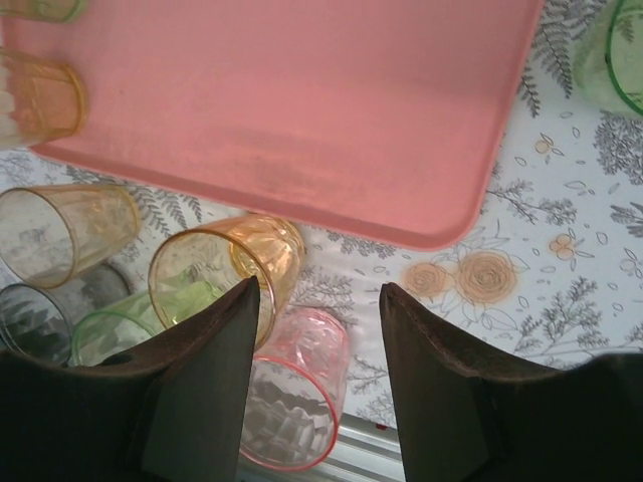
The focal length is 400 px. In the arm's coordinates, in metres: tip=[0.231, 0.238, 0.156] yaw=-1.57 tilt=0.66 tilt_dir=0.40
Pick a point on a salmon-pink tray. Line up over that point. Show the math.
Salmon-pink tray: pixel (301, 100)
Spot straight below the gripper: (379, 215)
Offset right in the image ~ -0.056 m
Offset up in the image ~ 0.078 m
Image right, in the arm's axes = (cos(yaw), sin(yaw)) = (cos(-1.57), sin(-1.57)) = (0.001, -1.000)
Image up, in the arm's axes = (-sin(yaw), cos(yaw)) = (1.000, 0.001)
Move = offset right * image right + offset up * image up = -0.056 * (0.001, -1.000) + 0.078 * (1.000, 0.001) = (0.078, 0.056) m
New position = tip + move = (0.231, 0.238) + (0.078, 0.056) = (0.309, 0.294) m
Distance to move = sqrt(0.078**2 + 0.056**2) = 0.096 m
Lined up before the move (within 0.02 m)? 0.096 >= 0.02, so no
